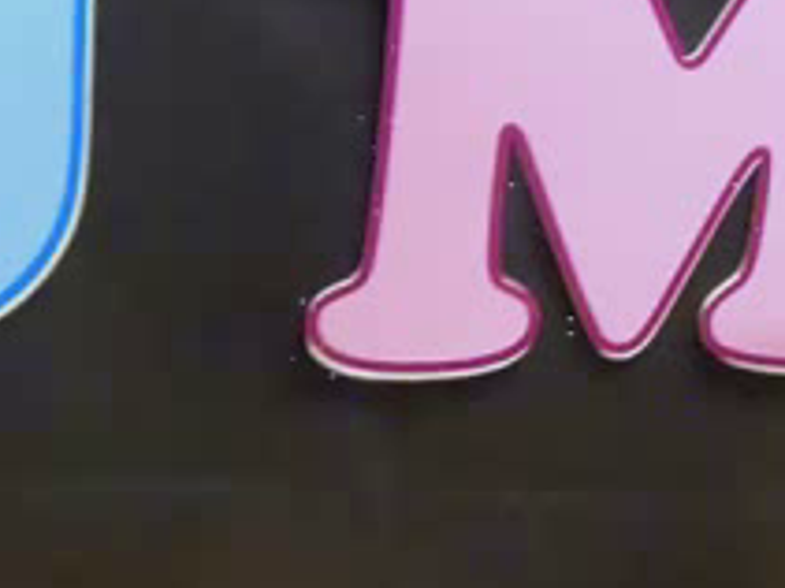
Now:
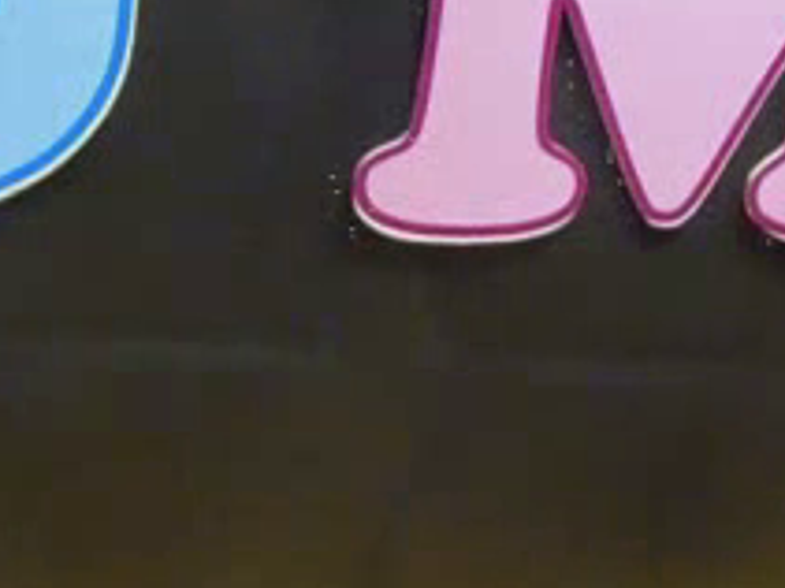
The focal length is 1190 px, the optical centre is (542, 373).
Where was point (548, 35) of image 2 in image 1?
[497, 169]
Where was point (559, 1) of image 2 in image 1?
[507, 135]
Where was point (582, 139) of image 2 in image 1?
[533, 273]
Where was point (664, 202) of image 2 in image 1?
[616, 334]
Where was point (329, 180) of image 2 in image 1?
[282, 319]
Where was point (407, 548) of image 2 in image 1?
out of view
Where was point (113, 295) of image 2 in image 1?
[73, 426]
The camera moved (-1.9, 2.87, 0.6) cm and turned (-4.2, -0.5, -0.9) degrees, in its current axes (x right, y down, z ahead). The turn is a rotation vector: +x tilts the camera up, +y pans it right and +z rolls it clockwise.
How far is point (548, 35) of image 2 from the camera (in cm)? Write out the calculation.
In image 1: (497, 169)
Lens distortion: too large to triangulate
Estimated depth: about 56.3 cm
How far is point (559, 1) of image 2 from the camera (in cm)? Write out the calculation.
In image 1: (507, 135)
Lens distortion: too large to triangulate
Estimated depth: about 55.8 cm
